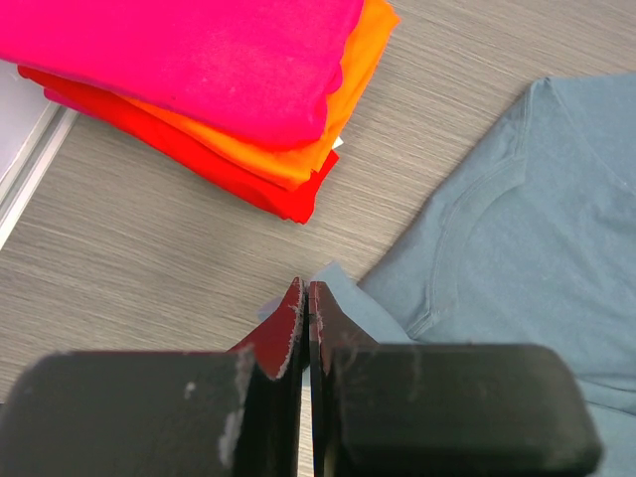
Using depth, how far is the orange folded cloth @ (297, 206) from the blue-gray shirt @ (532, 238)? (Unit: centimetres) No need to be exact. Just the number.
26
